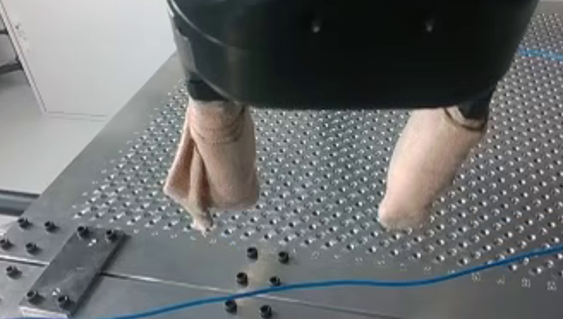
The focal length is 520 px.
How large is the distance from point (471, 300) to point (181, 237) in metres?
0.27

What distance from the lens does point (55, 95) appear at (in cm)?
196.0

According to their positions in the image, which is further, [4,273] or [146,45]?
[146,45]

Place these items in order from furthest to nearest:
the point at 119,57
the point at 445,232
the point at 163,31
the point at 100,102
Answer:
the point at 100,102 → the point at 119,57 → the point at 163,31 → the point at 445,232

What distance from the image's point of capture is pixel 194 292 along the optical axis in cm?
45.2

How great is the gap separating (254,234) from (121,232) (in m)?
0.13

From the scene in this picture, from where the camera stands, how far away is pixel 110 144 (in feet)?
2.12

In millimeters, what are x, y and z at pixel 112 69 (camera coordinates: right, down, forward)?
(-585, -312, 1826)

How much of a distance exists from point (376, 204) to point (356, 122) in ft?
0.51

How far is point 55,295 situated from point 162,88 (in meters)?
0.37

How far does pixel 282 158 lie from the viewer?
598 millimetres

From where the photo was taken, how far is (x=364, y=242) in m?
0.48

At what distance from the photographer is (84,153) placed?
2.076ft

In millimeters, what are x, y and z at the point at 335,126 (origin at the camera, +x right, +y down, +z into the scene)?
(67, -42, 645)

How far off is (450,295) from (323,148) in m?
0.24

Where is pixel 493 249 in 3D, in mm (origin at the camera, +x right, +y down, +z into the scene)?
(190, 81, 465)

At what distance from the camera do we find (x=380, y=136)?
2.032 feet

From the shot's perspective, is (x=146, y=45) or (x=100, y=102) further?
(x=100, y=102)

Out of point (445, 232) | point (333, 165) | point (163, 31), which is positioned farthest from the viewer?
point (163, 31)

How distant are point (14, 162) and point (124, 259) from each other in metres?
1.52

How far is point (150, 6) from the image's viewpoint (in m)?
1.63

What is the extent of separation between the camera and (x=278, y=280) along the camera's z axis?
45.1 centimetres

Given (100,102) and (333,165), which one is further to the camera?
(100,102)
